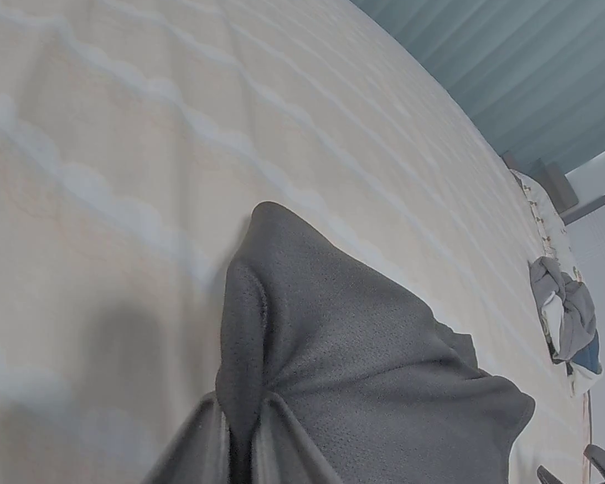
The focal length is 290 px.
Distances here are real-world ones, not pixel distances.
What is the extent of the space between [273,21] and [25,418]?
0.41 metres

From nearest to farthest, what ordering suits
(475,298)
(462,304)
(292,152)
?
(292,152), (462,304), (475,298)

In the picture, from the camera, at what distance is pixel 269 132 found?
0.19 metres

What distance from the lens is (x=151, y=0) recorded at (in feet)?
0.59

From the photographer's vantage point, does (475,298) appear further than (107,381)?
Yes

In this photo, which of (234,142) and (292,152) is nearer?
(234,142)

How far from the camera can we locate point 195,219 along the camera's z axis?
0.12 metres

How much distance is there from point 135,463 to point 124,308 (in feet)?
0.18

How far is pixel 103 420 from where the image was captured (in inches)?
2.65

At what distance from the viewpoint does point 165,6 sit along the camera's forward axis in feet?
0.61

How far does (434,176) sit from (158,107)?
1.114 feet

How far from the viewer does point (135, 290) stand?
0.303ft

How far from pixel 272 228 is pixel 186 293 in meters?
0.05

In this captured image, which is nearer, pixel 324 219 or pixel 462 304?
pixel 324 219

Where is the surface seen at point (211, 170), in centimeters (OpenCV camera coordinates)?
(-4.6, -3.7, 14.1)

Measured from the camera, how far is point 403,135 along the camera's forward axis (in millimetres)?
359

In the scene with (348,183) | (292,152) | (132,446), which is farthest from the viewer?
(348,183)

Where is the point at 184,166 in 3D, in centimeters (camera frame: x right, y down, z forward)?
(-5.7, -3.8, 13.1)

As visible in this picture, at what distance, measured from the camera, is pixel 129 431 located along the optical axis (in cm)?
7.1

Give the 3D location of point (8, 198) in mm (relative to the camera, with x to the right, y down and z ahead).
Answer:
(-106, -17, 70)

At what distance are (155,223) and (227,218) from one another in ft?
0.12

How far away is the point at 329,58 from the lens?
33.8cm

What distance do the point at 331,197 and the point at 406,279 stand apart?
84 millimetres
